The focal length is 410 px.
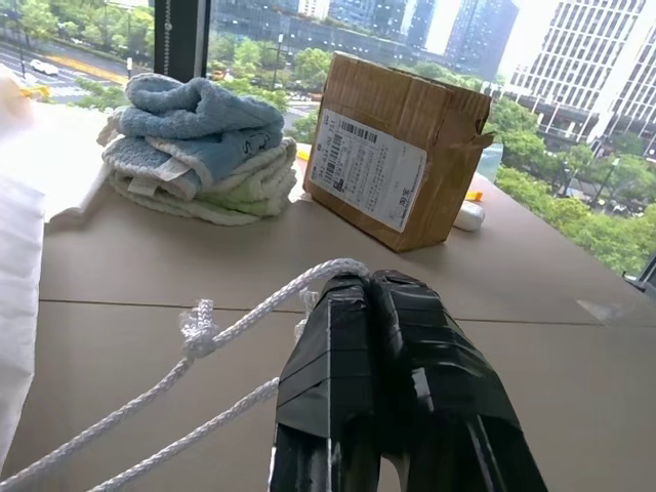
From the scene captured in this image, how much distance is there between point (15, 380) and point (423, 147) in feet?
1.00

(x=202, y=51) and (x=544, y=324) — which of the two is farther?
(x=202, y=51)

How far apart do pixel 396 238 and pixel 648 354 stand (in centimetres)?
21.8

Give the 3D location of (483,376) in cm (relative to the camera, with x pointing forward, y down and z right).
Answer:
(6.4, 2.1, 2.6)

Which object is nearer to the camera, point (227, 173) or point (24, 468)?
point (24, 468)

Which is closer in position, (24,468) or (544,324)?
(24,468)

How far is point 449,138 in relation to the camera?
0.34 m

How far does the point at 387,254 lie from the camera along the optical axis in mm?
365

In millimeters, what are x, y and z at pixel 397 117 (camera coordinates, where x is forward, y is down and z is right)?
(347, -109, 67)

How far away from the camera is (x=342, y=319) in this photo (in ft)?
0.24

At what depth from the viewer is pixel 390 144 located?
0.36m

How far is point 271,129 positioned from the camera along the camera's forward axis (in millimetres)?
378

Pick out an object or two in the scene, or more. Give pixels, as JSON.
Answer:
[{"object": "cord", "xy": [236, 327]}]

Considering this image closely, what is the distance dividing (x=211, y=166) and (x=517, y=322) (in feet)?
0.88

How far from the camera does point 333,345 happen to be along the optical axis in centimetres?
6.6

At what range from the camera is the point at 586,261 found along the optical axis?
46.6 cm

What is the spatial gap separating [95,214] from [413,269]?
0.853 feet

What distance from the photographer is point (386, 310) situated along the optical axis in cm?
7.6
